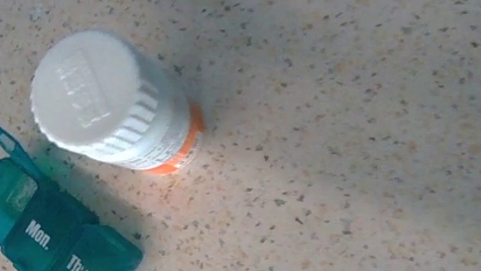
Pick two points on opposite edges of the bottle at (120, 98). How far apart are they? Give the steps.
Physical size ≈ 3.9 cm
Endpoints: (100, 160), (136, 51)
Size in pixels = √((136 − 100)² + (160 − 51)²) = 115 px
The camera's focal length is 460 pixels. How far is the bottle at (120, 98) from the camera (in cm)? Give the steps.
Distance from the camera = focal length × physical size / size in pixels = 460 × 3.9 / 115 = 15.6 cm
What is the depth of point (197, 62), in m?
0.23
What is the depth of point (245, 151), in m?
0.21
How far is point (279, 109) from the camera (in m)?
0.21
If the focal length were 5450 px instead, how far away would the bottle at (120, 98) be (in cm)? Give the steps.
Distance from the camera = focal length × physical size / size in pixels = 5450 × 3.9 / 115 = 184.8 cm
